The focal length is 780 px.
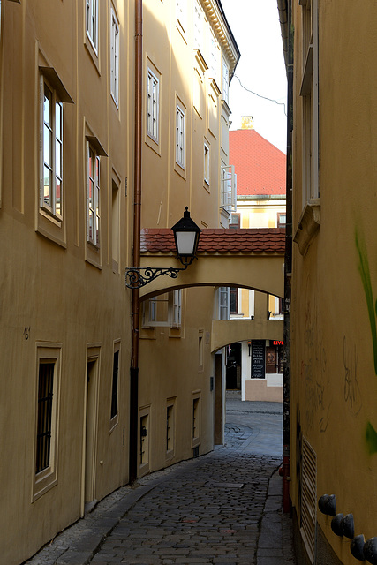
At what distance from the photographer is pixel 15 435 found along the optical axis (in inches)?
262

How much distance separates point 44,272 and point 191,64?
14.3 m

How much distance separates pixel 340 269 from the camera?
4.24 metres

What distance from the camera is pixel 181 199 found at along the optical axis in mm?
19234

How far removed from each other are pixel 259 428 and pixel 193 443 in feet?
34.6

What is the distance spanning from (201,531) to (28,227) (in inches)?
176

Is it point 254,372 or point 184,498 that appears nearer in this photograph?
point 184,498

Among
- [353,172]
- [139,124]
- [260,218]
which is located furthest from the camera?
[260,218]

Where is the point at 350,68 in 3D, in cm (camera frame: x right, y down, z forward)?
(77, -101, 370)

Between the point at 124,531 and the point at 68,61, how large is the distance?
218 inches

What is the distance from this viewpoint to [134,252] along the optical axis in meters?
14.3

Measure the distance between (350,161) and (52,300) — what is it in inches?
192

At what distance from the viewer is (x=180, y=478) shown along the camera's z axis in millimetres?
15023

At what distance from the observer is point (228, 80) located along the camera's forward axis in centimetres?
2830

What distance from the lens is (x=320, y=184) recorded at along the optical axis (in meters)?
5.42

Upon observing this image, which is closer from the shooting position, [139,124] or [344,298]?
[344,298]

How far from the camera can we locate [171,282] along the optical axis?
14.6 meters

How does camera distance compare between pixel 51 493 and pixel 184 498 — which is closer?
pixel 51 493

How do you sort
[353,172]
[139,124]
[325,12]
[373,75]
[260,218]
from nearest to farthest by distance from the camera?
[373,75]
[353,172]
[325,12]
[139,124]
[260,218]

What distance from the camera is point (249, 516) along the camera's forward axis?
10.5m

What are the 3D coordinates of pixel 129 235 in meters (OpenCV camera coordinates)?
(-1.06, -0.85, 14.05)

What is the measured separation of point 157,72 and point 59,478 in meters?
10.5

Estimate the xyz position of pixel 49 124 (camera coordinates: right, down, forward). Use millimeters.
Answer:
(-1424, -1628, 8031)
